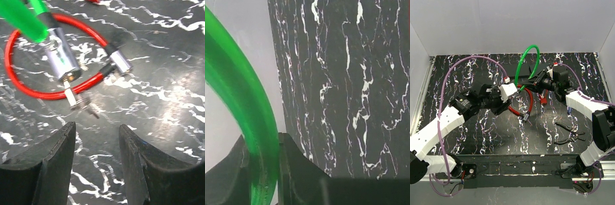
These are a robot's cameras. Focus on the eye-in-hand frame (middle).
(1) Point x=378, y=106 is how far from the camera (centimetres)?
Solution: ~38.6 centimeters
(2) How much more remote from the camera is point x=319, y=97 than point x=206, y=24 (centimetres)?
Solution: ~47.7 centimeters
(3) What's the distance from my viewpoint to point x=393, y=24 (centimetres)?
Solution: ~32.6 centimeters
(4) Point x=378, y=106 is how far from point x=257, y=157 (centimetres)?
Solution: ~29.9 centimeters
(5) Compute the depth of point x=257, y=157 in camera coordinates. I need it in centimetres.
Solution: ~10.8 centimeters
